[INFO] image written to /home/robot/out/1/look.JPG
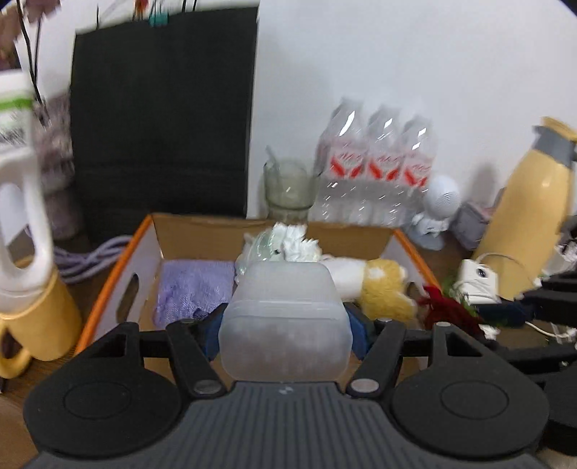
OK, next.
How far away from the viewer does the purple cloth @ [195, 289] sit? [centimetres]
28.9 centimeters
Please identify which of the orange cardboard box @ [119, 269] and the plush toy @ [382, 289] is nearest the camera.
The orange cardboard box
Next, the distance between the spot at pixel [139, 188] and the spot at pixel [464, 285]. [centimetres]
46.3 centimeters
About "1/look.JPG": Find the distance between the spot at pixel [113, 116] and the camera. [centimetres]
25.6 centimeters
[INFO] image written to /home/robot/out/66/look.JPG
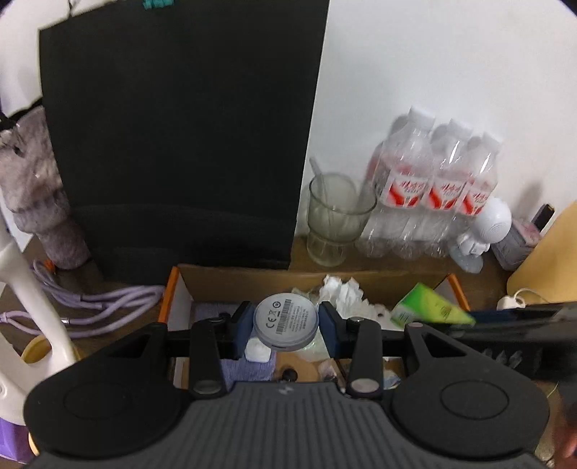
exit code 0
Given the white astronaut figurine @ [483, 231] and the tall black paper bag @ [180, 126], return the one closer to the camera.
The tall black paper bag
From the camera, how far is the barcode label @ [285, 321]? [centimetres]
13.8 centimeters
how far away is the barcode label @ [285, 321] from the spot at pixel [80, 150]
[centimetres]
23.5 centimeters
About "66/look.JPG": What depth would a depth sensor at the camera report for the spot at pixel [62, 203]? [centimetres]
24.2 centimeters
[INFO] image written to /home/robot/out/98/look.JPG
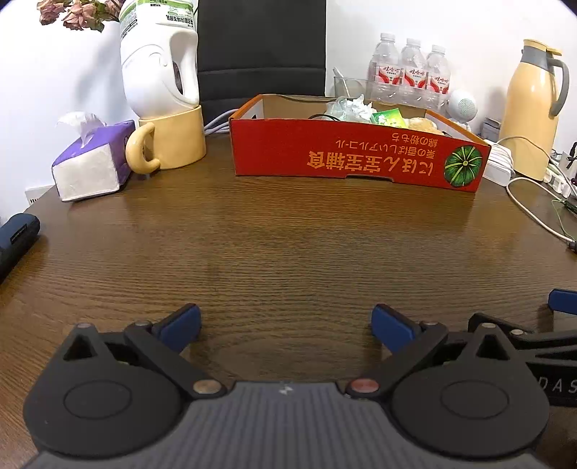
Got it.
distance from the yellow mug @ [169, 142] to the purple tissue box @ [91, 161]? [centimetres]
11.1 centimeters
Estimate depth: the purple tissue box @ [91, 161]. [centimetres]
25.8 centimeters
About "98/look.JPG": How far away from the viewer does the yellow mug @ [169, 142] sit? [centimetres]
32.2 centimeters
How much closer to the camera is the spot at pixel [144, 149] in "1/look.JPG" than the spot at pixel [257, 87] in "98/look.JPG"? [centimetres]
17.5 centimeters
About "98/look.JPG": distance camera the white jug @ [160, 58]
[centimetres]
25.5 centimeters
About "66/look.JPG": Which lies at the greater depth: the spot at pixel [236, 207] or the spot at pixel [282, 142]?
The spot at pixel [236, 207]
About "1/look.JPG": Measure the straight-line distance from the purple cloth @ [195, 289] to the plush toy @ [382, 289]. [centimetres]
20.7 centimeters
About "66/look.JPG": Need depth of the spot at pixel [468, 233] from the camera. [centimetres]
39.1 centimeters
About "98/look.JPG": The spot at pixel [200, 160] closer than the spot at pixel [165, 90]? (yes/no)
No
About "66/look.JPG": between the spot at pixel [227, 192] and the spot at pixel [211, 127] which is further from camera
The spot at pixel [227, 192]
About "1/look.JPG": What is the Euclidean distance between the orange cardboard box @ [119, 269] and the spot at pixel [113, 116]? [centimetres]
19.1 centimeters
